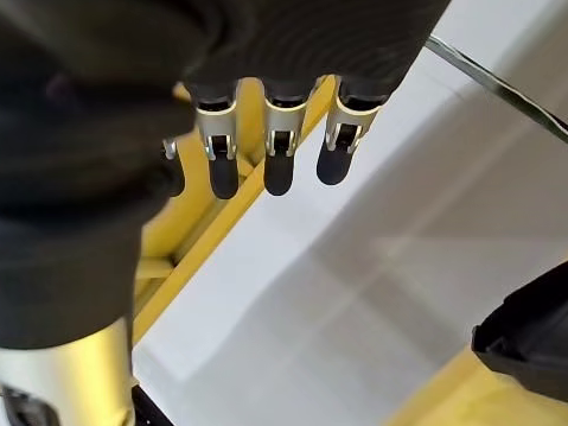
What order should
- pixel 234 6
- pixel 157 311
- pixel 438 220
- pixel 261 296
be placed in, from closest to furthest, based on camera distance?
1. pixel 234 6
2. pixel 157 311
3. pixel 438 220
4. pixel 261 296

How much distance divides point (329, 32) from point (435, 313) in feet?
2.58

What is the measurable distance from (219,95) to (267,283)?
0.76 metres

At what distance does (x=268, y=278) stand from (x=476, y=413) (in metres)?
0.57

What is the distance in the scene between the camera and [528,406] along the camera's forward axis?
283 mm

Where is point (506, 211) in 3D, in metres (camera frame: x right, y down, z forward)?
(0.419, 0.001, 0.751)

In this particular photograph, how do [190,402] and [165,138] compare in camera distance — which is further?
[190,402]

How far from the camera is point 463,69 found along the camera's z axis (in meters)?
0.80

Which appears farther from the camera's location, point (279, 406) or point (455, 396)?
point (279, 406)

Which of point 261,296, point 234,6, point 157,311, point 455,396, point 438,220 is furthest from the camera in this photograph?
point 261,296

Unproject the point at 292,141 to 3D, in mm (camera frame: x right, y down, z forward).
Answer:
(3, -30, 168)

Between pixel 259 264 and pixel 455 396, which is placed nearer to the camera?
pixel 455 396

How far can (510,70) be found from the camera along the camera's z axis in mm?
776

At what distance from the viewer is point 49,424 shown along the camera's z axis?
7.0 centimetres

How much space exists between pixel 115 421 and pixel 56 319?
0.108 ft

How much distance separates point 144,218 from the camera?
0.07 metres

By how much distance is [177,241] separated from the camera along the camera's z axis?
23.24 inches

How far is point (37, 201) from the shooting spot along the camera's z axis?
54 millimetres

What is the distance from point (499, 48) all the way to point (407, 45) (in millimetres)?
845

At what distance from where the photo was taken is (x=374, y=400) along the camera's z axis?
2.544 feet

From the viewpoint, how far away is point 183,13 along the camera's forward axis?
5.5cm

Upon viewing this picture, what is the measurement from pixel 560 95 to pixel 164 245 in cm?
75.3

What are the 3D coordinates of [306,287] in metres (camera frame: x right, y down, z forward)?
(0.051, 0.169, 0.835)
